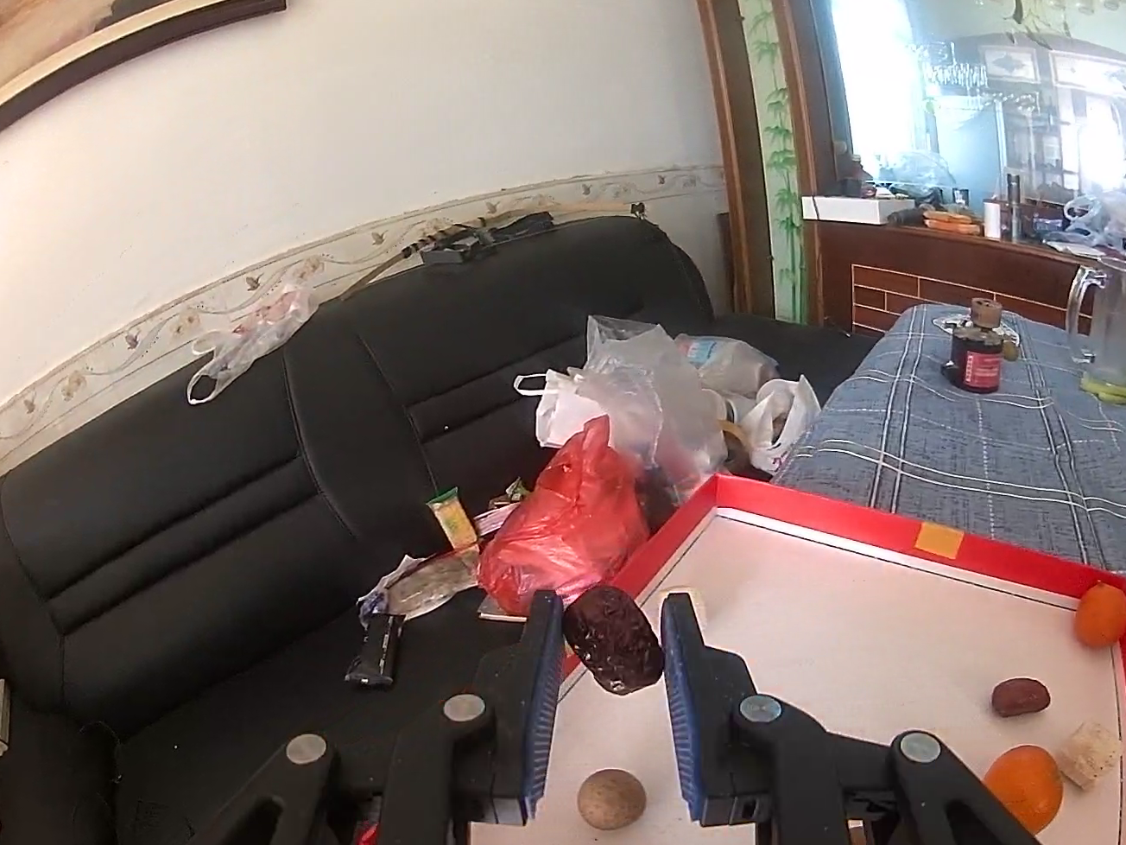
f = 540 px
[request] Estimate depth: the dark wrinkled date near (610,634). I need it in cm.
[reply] 11.1
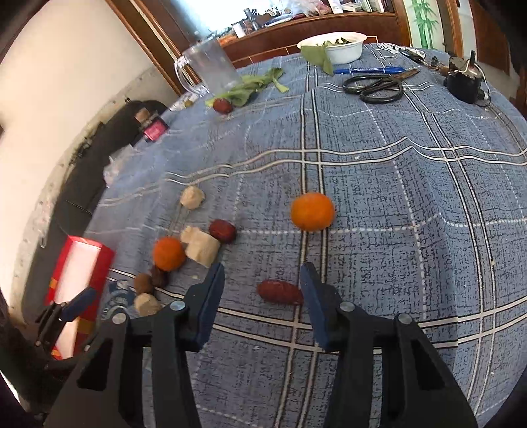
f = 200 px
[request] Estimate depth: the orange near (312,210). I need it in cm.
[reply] 13.2
